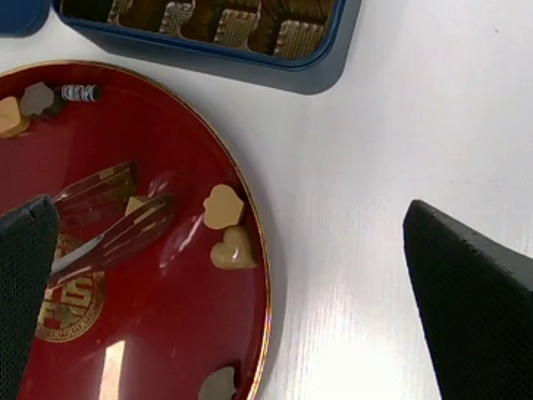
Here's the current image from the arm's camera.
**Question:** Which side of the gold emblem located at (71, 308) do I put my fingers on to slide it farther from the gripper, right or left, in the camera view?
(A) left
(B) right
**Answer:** B

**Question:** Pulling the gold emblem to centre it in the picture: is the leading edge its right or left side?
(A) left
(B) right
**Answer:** B

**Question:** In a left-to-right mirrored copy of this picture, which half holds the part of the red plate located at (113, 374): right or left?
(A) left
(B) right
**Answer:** B

